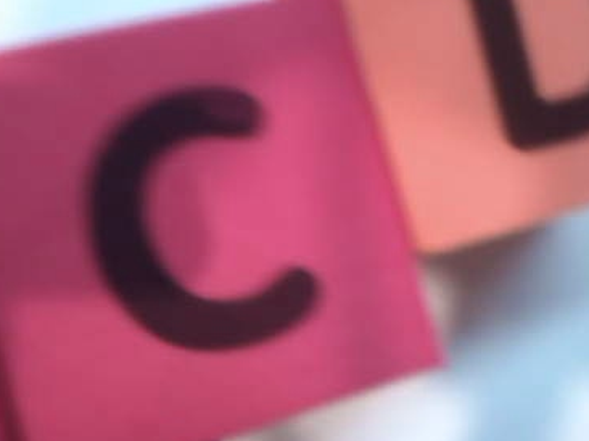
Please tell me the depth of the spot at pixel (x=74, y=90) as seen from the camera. 8.7 cm
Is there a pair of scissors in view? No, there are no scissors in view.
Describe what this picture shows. A blurry close-up shows two coloured blocks or cards marked with thick black letters, set against a pale, bluish-white background.
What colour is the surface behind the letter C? Pink
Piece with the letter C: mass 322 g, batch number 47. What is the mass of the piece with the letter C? 322 g
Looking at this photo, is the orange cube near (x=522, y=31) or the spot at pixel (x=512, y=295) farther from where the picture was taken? the spot at pixel (x=512, y=295)
